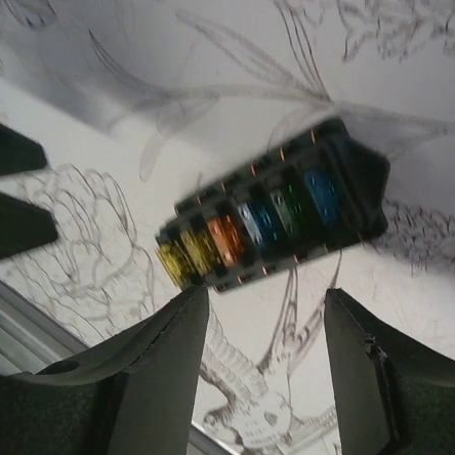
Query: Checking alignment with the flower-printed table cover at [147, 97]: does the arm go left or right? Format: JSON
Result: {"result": "left"}
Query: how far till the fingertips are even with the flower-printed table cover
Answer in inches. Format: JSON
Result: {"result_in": 4.2}
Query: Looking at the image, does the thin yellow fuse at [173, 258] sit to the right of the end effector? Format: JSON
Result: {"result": false}
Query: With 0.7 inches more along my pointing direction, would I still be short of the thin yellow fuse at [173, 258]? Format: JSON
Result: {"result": true}
